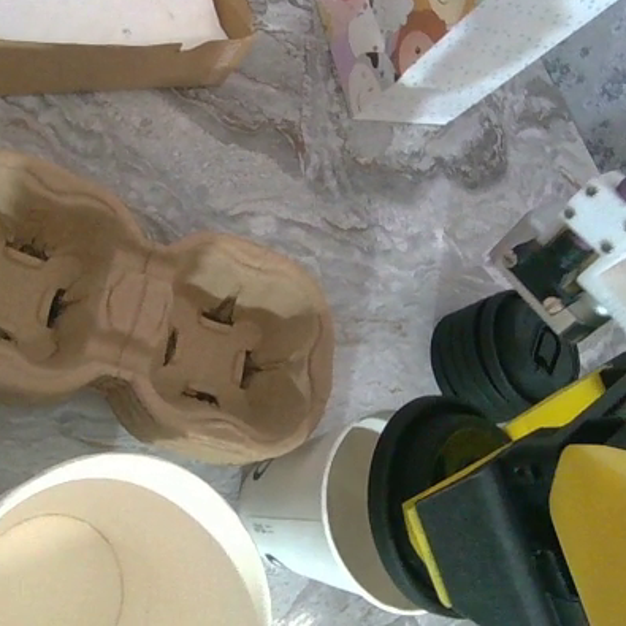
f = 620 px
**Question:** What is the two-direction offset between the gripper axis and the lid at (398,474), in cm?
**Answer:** 6.4 cm right / 12.1 cm down

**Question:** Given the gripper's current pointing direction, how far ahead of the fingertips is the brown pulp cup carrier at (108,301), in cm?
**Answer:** 17.7 cm

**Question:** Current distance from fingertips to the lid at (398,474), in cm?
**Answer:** 18.1 cm

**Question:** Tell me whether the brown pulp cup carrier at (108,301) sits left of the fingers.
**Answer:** Yes

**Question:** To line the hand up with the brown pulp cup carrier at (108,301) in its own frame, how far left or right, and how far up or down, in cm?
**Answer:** 6.1 cm left / 7.4 cm down

